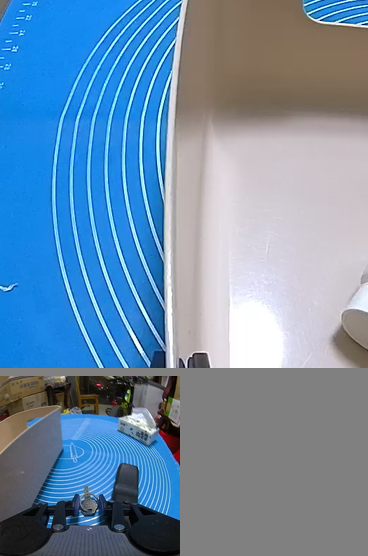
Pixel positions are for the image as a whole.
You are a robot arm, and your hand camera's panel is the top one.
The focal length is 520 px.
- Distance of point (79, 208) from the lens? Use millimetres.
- The camera is 278 millimetres from point (79, 208).
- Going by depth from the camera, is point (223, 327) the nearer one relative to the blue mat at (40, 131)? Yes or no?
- yes
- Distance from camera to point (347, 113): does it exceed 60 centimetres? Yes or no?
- no
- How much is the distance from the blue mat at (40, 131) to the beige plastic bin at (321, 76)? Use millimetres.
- 172 millimetres or so.
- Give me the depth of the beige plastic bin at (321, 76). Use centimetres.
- 29.8 centimetres.
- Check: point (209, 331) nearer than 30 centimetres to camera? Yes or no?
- yes
